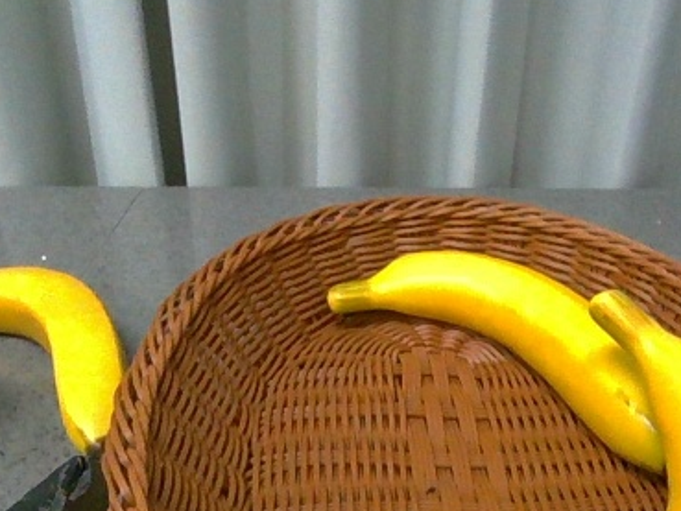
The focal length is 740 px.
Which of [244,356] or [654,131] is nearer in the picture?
[244,356]

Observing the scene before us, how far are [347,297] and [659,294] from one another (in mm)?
153

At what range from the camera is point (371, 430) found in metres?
0.327

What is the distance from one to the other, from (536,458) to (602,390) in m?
0.040

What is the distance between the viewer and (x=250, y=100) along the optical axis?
640mm

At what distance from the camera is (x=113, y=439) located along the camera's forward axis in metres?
0.246

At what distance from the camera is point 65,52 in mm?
630

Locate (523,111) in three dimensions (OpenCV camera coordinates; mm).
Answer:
(157, -123, 644)

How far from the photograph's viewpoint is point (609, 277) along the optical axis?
377 mm

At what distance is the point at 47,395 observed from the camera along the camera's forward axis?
367 millimetres

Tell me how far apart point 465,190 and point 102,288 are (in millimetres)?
326

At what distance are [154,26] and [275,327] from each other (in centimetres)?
33.3

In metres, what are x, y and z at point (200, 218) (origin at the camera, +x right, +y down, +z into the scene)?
(-0.109, -0.028, 0.573)

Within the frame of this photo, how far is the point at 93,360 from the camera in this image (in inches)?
13.51

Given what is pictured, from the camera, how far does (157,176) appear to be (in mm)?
643

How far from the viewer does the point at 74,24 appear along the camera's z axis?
61.1cm

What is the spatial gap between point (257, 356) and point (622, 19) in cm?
42.6

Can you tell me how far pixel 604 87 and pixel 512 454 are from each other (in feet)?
1.348

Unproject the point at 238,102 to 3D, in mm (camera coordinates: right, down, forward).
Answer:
(-87, -130, 633)

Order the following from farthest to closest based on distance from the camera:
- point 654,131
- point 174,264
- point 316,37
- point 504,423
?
point 654,131
point 316,37
point 174,264
point 504,423

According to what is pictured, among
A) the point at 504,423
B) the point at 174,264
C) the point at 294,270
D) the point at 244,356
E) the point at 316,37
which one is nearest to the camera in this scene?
the point at 504,423

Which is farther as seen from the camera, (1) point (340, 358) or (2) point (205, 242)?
(2) point (205, 242)

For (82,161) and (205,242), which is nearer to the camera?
(205,242)
